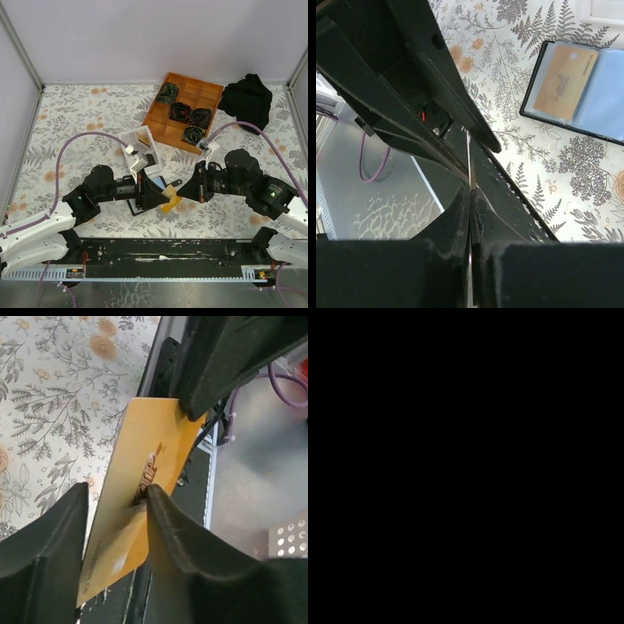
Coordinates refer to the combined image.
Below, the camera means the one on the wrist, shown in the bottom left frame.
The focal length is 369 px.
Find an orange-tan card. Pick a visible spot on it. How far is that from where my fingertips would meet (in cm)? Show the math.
Where the fingertips would meet: at (117, 487), depth: about 14.9 cm
Orange-tan card: at (146, 451), depth: about 13.2 cm
Ahead = object depth - fingertip depth = 13.2 - 14.9 = -1.7 cm
Right of the fingertips: about 1.1 cm
Down from the fingertips: about -1.5 cm
Total distance = sqrt(ahead^2 + right^2 + down^2) = sqrt((-1.7)^2 + 1.1^2 + (-1.5)^2) = 2.5 cm
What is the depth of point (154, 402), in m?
0.122
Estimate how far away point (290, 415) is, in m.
0.667
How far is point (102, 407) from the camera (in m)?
0.429
